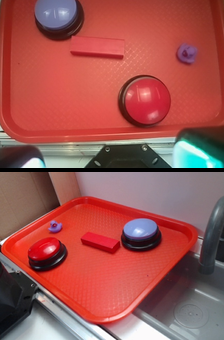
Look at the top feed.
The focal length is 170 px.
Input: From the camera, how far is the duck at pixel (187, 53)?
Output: About 11 in.
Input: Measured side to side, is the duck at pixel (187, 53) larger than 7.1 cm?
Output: no
